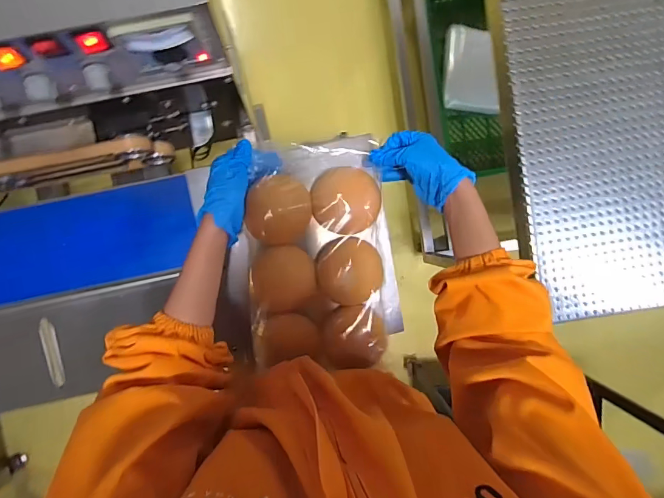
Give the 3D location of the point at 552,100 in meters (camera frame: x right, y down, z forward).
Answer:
(0.306, -0.207, 0.563)

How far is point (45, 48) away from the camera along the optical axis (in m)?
0.338

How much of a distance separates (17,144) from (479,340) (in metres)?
0.615

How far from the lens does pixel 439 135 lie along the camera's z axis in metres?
1.246

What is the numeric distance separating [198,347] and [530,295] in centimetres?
34.4

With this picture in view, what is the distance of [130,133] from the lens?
0.498 m

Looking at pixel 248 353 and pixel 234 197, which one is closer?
pixel 234 197

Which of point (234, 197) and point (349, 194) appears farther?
point (349, 194)

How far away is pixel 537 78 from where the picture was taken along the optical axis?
22.09 inches

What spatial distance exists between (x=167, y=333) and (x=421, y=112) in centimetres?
108.6

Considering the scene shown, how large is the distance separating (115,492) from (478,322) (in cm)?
36.8

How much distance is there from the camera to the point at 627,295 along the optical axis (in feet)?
1.927

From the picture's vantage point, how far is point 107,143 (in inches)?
19.56

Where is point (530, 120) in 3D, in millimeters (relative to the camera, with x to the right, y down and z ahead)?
(274, -178, 559)

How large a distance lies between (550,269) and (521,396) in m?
0.275

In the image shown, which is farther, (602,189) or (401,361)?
(401,361)

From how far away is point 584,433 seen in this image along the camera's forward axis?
314 millimetres

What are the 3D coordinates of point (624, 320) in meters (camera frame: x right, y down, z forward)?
(1.651, 0.405, 2.303)

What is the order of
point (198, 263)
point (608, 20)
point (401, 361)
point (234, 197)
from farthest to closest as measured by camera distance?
1. point (401, 361)
2. point (608, 20)
3. point (234, 197)
4. point (198, 263)

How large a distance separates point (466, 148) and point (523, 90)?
32.76 inches

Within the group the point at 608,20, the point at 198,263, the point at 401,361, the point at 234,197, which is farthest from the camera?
the point at 401,361

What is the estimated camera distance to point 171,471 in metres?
0.296

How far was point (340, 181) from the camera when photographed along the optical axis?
1.865 feet
